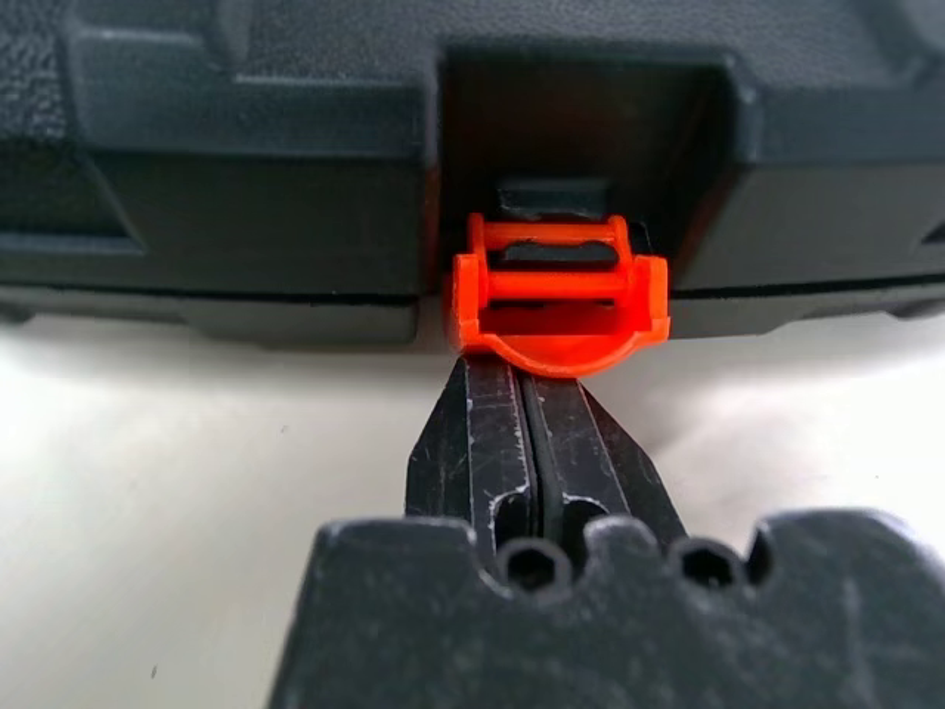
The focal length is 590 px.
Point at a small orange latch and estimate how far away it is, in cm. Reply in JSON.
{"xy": [555, 296], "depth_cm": 7.7}
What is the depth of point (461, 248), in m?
0.090
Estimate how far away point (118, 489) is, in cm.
9.9
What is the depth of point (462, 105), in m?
0.065
